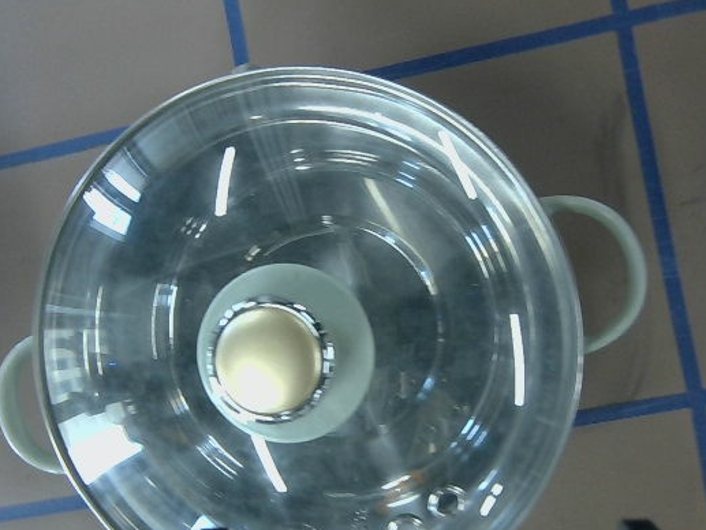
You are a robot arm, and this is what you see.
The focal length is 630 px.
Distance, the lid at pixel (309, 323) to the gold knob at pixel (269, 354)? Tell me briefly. Just about 0.7 inches.
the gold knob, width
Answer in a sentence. It's about 1.6 inches across.
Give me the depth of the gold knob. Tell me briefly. Somewhere near 9.3 inches.
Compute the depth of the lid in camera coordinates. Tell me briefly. Depth: 9.5 inches.
